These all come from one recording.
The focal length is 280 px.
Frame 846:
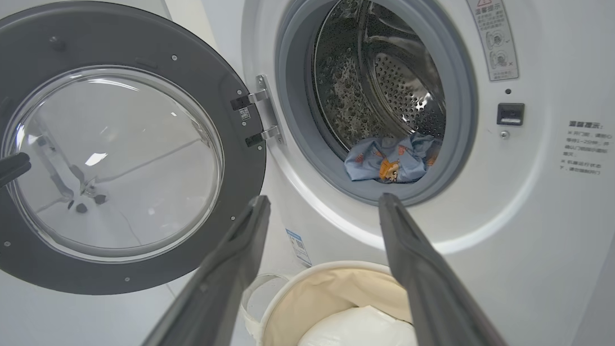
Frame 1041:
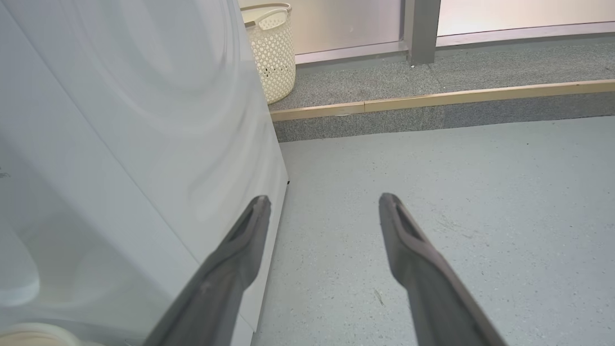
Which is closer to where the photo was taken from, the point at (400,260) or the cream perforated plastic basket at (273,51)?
point at (400,260)
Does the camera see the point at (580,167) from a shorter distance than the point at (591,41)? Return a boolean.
true
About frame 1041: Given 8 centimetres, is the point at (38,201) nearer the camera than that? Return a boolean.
false
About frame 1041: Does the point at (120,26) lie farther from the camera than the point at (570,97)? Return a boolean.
false
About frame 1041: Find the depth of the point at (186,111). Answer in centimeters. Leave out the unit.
31.9
